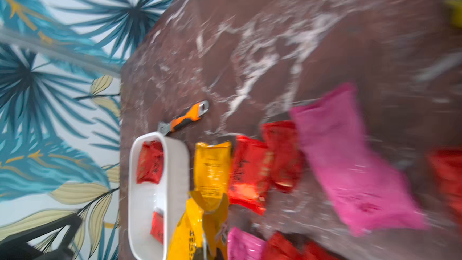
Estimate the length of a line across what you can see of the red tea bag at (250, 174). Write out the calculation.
Actual size ≈ 8.8 cm
Edge pixels: (245, 206), (256, 139)
Size in the image = √((256 − 245)² + (206 − 139)²) = 68 px
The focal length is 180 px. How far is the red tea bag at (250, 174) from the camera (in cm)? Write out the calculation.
Distance from the camera = focal length × actual size / size in the image = 180 × 8.8 / 68 = 23.3 cm
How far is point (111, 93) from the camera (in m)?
0.75
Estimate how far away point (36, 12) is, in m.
0.50
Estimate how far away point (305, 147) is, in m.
0.19
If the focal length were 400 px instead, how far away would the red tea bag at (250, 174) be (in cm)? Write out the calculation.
Distance from the camera = focal length × actual size / size in the image = 400 × 8.8 / 68 = 51.8 cm
